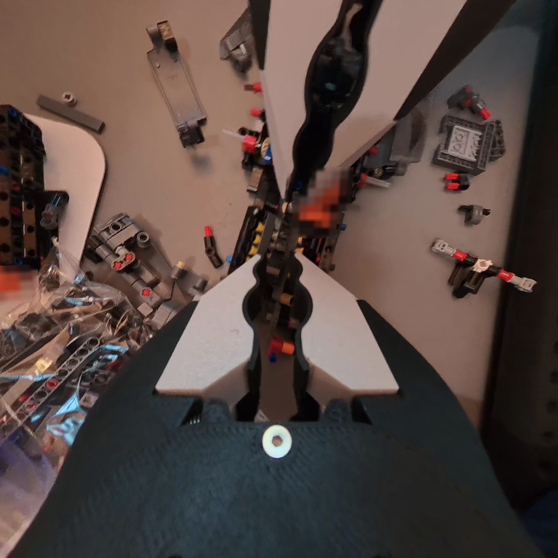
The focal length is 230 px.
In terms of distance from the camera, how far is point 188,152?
0.18 meters

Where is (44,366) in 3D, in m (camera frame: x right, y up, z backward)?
(-0.139, -0.052, -0.138)

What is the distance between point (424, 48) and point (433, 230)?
5.54 inches

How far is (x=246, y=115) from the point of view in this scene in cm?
18.7

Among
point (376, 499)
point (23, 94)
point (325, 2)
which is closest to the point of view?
point (376, 499)

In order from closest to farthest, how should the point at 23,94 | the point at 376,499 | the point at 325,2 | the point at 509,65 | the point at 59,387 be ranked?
the point at 376,499
the point at 325,2
the point at 59,387
the point at 23,94
the point at 509,65

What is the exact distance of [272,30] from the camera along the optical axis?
89 millimetres

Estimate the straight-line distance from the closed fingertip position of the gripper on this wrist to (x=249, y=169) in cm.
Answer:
8.0

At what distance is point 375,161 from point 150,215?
18.1cm

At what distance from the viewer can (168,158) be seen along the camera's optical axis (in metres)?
0.18

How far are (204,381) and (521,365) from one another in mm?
234

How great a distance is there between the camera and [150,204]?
0.18 meters

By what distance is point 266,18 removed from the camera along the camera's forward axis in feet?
0.28

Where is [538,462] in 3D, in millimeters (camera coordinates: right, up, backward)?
(185, -131, -167)

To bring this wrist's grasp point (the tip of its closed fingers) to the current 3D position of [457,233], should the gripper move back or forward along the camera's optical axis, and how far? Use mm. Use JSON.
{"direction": "forward", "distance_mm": 44}

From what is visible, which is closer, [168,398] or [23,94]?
[168,398]

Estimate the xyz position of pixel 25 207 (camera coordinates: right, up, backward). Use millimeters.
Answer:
(-174, 49, -161)

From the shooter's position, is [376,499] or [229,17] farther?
[229,17]

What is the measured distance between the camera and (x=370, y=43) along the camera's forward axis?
0.281ft

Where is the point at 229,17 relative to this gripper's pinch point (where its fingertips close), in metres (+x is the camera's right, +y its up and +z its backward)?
(-0.040, 0.195, -0.037)

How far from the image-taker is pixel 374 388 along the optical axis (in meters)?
0.06

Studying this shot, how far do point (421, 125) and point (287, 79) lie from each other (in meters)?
0.15

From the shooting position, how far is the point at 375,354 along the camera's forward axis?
7.3 centimetres

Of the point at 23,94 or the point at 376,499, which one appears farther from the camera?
the point at 23,94

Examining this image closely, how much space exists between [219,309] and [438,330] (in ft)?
0.61

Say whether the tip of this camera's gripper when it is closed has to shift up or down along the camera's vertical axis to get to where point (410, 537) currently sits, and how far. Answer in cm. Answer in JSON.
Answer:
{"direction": "down", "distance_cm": 5.7}

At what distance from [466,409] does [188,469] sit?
0.770 ft
